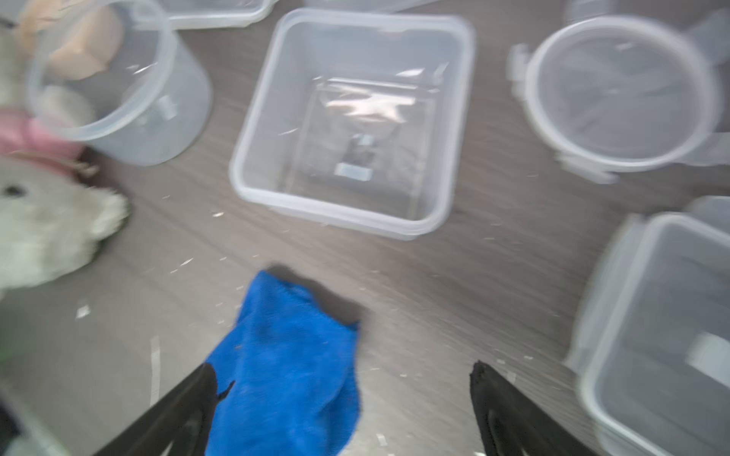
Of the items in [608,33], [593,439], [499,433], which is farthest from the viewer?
[608,33]

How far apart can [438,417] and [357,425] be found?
2.68 inches

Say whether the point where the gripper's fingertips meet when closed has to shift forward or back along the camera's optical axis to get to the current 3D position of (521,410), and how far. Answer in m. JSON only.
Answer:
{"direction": "back", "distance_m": 0.026}

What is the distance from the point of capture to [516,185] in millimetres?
239

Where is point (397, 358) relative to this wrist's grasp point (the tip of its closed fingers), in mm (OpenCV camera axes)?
(36, 54, 129)

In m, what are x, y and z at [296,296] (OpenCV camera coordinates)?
(-0.054, 0.056, 0.231)

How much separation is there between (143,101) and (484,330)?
360mm

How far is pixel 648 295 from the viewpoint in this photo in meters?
0.203

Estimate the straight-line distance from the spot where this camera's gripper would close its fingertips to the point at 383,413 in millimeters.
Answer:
156

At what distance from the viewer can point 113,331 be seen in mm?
279

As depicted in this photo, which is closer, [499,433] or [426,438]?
[499,433]

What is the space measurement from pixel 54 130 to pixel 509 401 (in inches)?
16.03

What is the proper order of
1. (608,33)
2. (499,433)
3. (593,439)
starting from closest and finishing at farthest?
(499,433) < (593,439) < (608,33)

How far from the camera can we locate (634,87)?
0.238 meters

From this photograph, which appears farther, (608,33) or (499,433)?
(608,33)

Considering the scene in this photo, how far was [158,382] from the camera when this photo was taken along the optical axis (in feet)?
0.846

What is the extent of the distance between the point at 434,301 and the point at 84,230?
358 mm

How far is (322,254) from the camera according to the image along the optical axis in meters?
0.257

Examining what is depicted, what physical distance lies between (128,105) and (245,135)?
0.417 ft

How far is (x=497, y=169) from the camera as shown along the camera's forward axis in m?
0.245

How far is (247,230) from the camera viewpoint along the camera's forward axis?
0.911 ft

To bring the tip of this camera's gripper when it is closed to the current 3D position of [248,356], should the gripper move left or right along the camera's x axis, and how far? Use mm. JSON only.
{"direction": "left", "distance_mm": 89}

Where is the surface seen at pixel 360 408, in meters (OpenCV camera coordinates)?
(0.004, 0.144, 0.221)

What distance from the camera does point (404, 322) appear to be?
9.05 inches

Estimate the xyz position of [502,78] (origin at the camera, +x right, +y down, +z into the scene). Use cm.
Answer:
(15.2, -14.6, 26.4)

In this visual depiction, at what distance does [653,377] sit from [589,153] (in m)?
0.172
